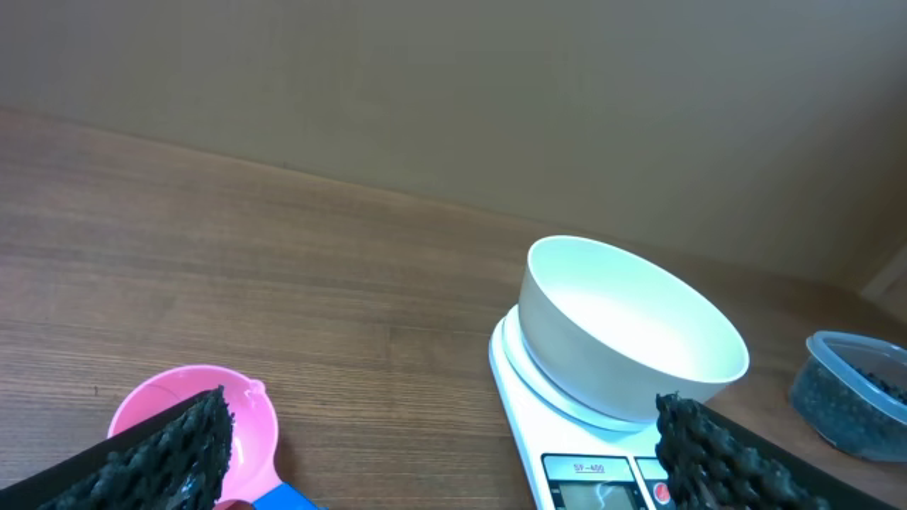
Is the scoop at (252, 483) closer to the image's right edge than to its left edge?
no
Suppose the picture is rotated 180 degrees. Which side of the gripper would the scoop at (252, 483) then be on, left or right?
right
